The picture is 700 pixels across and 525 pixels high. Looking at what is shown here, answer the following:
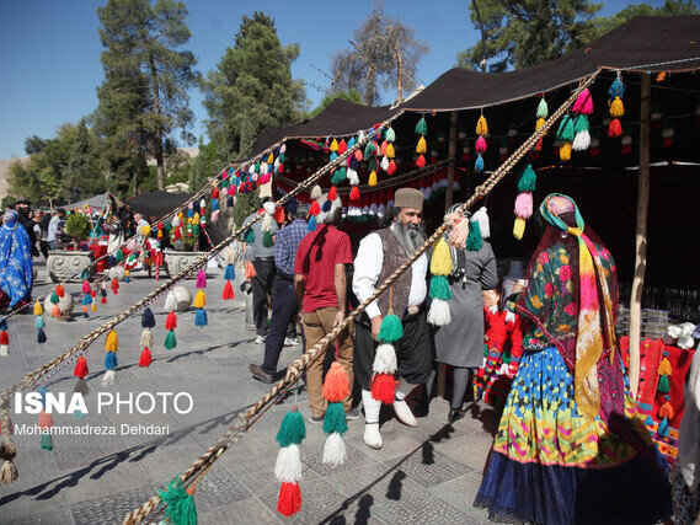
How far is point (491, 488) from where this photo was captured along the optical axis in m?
2.84

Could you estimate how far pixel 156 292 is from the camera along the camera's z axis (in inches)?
103

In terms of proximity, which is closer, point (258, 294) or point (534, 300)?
point (534, 300)

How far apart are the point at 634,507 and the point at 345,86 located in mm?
21132

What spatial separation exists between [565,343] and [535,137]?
127cm

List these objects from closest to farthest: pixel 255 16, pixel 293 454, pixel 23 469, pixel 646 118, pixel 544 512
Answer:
pixel 293 454 < pixel 544 512 < pixel 23 469 < pixel 646 118 < pixel 255 16

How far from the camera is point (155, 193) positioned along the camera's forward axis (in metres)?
22.5

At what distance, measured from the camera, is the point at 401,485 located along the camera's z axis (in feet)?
10.4

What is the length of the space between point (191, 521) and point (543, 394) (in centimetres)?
213

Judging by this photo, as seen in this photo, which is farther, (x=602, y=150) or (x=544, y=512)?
(x=602, y=150)

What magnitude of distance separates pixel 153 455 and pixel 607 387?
320cm

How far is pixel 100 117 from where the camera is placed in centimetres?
3466

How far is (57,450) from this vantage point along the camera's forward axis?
11.7ft

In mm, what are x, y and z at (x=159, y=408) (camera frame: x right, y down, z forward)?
(-1790, 1377, 4449)

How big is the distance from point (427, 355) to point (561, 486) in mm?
1472

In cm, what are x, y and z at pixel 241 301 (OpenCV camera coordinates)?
(-248, 91, 1082)

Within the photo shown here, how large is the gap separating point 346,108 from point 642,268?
15.7 feet

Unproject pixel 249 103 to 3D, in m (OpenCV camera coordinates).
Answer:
(-6.15, -9.69, 28.72)

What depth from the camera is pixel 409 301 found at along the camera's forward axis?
3.66 meters

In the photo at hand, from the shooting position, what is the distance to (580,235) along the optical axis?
284 centimetres

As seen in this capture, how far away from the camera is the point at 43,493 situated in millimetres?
2982

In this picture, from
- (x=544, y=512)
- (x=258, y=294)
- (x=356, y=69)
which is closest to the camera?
(x=544, y=512)

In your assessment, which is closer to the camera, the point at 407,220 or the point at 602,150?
the point at 407,220
